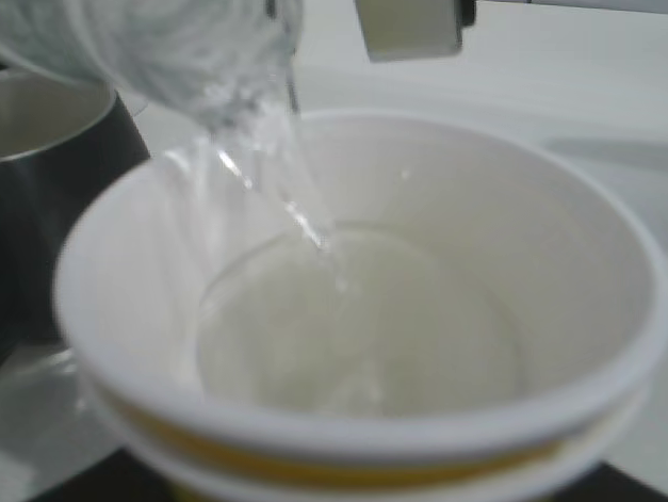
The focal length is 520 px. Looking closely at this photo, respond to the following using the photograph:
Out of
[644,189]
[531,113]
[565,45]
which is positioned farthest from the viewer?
[565,45]

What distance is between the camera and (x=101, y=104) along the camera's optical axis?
0.210 metres

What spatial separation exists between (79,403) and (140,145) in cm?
10.0

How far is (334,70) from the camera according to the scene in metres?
0.398

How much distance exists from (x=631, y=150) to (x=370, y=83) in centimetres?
17.6

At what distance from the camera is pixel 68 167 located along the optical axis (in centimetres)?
18.2

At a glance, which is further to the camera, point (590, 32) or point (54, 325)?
point (590, 32)

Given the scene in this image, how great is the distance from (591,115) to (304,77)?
20.0cm

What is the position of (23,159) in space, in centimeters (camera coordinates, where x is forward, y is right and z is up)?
(17.3, -10.2, 3.0)

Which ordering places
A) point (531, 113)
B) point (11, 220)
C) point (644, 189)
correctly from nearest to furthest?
1. point (11, 220)
2. point (644, 189)
3. point (531, 113)

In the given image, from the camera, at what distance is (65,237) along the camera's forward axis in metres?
0.186

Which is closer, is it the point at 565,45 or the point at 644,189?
the point at 644,189

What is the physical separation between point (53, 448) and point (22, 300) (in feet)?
0.177

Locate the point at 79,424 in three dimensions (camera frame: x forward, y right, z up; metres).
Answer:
(0.182, -0.086, -0.059)

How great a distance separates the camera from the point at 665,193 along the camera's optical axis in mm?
264

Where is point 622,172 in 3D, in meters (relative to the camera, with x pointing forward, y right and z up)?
(0.279, 0.153, 0.042)

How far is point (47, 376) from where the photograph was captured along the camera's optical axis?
0.197 m

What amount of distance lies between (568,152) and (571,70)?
0.119m

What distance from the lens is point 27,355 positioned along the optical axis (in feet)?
0.669

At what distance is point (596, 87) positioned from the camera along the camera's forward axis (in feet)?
1.165

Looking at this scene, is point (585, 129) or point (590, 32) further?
point (590, 32)

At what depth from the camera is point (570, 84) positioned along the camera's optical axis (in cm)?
36.1
